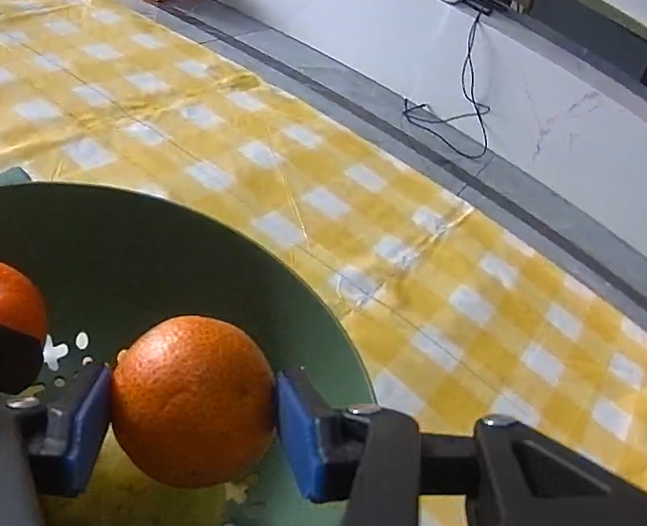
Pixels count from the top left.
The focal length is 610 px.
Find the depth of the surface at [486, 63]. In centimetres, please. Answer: 153.5 cm
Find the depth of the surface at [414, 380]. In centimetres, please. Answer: 33.6 cm
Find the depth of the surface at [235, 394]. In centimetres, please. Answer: 13.0 cm
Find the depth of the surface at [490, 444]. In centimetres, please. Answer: 8.9 cm
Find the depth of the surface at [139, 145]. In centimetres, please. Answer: 41.3 cm
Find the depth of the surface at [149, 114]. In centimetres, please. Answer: 44.8 cm
